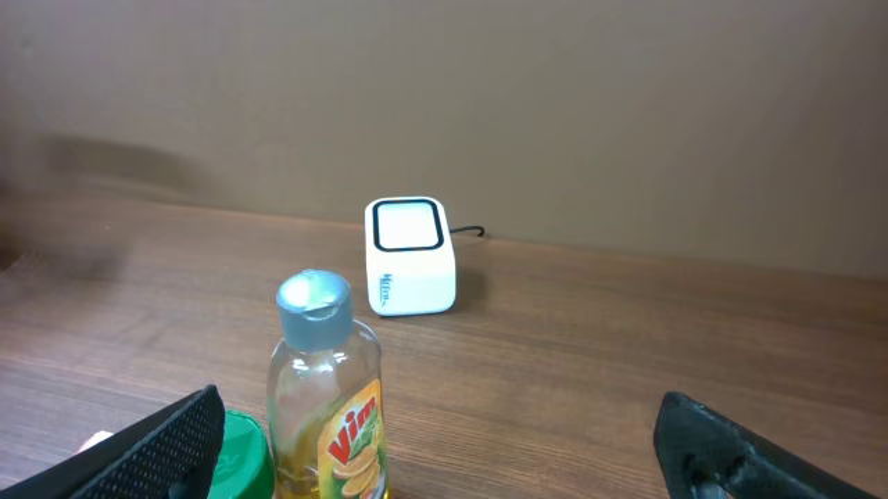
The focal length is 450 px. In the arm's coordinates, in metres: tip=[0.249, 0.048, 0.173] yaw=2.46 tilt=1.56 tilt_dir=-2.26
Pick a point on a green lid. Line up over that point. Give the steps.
Green lid: pixel (244, 469)
Spot straight below the gripper: below the picture
Offset right in the picture ≈ -0.088 m
Offset up in the picture ≈ 0.070 m
Picture right, in the arm's axes = (cos(yaw), sin(yaw)) = (cos(2.46), sin(2.46)) = (-0.777, 0.630)
Picture up, in the arm's axes = (-sin(yaw), cos(yaw)) = (-0.630, -0.777)
Move = offset right × picture right + offset up × picture up = -0.088 × (-0.777, 0.630) + 0.070 × (-0.630, -0.777) = (0.024, -0.110) m
New position = tip + move = (0.249, 0.048) + (0.024, -0.110) = (0.273, -0.062) m
Length of the move = √(0.024² + (-0.110)²) = 0.113 m
Already lined up (within 0.02 m)? 0.113 ≥ 0.02, so no
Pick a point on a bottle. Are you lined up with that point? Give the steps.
Bottle: pixel (325, 386)
Spot straight below the gripper: below the picture
Offset right in the picture ≈ -0.049 m
Offset up in the picture ≈ 0.083 m
Picture right, in the arm's axes = (cos(yaw), sin(yaw)) = (cos(2.46), sin(2.46)) = (-0.777, 0.630)
Picture up, in the arm's axes = (-sin(yaw), cos(yaw)) = (-0.630, -0.777)
Move = offset right × picture right + offset up × picture up = -0.049 × (-0.777, 0.630) + 0.083 × (-0.630, -0.777) = (-0.014, -0.095) m
New position = tip + move = (0.249, 0.048) + (-0.014, -0.095) = (0.235, -0.047) m
Length of the move = √((-0.014)² + (-0.095)²) = 0.096 m
Lined up (within 0.02 m)? 0.096 ≥ 0.02, so no
